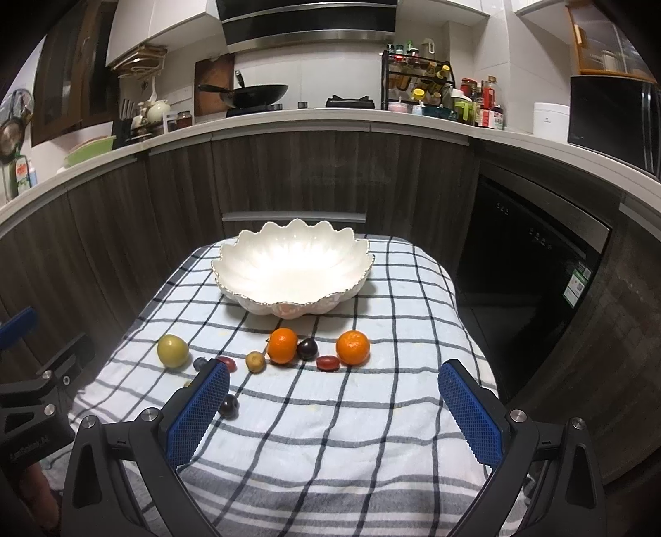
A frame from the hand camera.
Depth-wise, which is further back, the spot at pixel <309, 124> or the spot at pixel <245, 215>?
The spot at pixel <245, 215>
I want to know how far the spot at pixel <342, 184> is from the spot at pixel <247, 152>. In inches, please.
~14.3 inches
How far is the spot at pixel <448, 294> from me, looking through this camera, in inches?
~17.2 inches
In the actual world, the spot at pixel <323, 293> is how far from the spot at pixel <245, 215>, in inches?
~25.7 inches
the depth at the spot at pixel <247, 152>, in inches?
~30.8 inches
